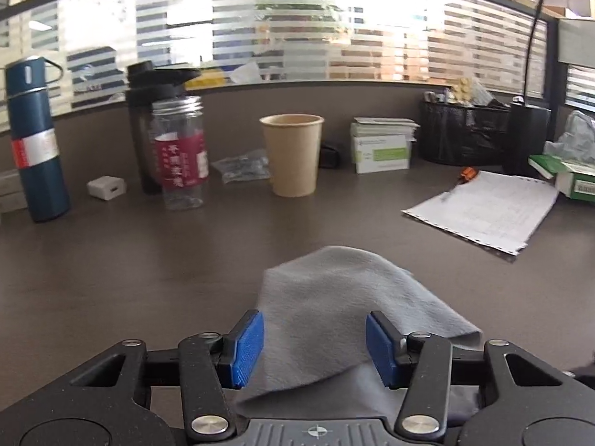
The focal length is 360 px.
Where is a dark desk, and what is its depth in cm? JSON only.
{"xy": [127, 280], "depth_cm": 27.7}
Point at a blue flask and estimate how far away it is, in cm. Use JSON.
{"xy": [37, 142], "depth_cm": 34.6}
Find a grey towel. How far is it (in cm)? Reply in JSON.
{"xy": [333, 294], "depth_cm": 21.2}
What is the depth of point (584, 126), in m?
0.514
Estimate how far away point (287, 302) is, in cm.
22.1
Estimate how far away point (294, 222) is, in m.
0.376
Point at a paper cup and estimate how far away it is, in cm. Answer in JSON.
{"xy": [292, 153], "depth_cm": 41.2}
